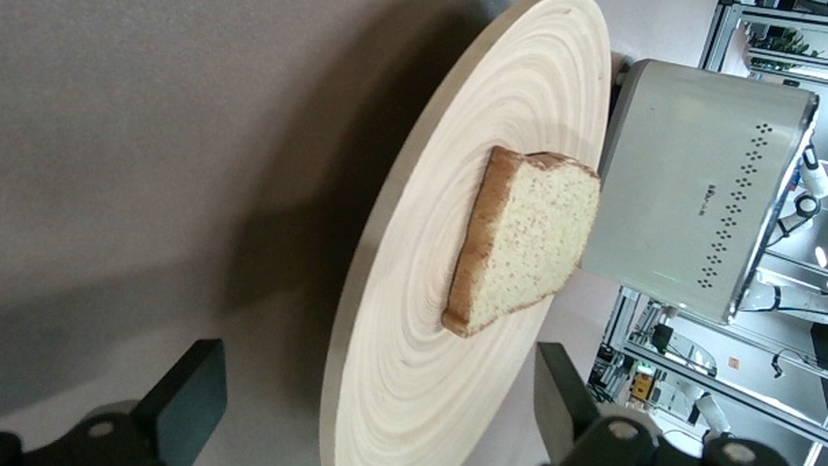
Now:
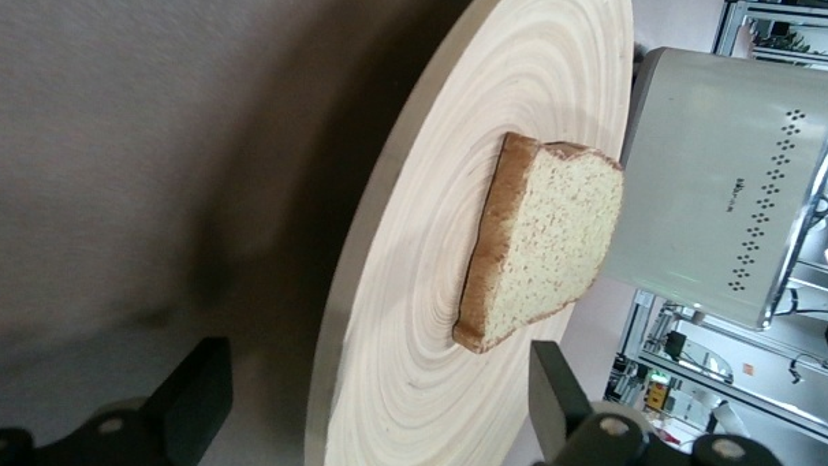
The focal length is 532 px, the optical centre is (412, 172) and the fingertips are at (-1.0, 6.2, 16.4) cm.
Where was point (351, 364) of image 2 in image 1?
[357, 344]
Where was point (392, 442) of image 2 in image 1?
[387, 410]
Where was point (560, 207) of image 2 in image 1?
[540, 211]
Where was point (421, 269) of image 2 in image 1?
[416, 265]
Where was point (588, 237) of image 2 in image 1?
[566, 237]
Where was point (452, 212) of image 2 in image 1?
[444, 215]
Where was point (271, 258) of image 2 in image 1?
[297, 242]
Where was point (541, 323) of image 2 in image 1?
[521, 312]
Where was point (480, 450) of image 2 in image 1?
[463, 422]
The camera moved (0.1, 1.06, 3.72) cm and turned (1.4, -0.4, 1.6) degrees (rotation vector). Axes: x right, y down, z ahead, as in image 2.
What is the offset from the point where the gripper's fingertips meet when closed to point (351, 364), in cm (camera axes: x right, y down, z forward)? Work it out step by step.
In image 1: (357, 344)
Lens distortion: small, but the shift is too small to rely on once the turn is undone
Estimated depth ≈ 16.3 cm
Right of the camera = (x - centre x) × depth / focal length = (351 - 412) × 16.3 / 532 = -1.9 cm
Down from the camera = (y - centre y) × depth / focal length = (364 - 172) × 16.3 / 532 = 5.9 cm
Offset = (right, down, depth) - fingertips = (-1.9, 5.9, 16.3) - (-1.0, 6.2, 16.4) = (-0.9, -0.3, -0.1) cm
Between the fingers? yes
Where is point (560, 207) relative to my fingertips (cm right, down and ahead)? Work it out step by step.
In image 1: (540, 211)
Lens distortion: small
Without the rotation = (540, 211) rotated by (-1.4, 0.4, -1.6) degrees = (545, 221)
Disparity in x = 545 - 560 = -15 px
Pixels from centre = 545 - 412 = 133 px
Depth = (focal length × move right - pixels from centre × move ahead) / disparity = (532 × 0.1 - 133 × 3.72) / (-15) = (53.2 - 494.76) / (-15) = -441.56 / (-15) = 29.4 cm
Right of the camera = (x - centre x) × depth / focal length = (560 - 412) × 29.4 / 532 = 8.2 cm
Down from the camera = (y - centre y) × depth / focal length = (207 - 172) × 29.4 / 532 = 1.9 cm
Offset = (right, down, depth) - fingertips = (8.2, 1.9, 29.4) - (-1.0, 6.2, 16.4) = (9.2, -4.3, 13.0) cm
Between the fingers? no
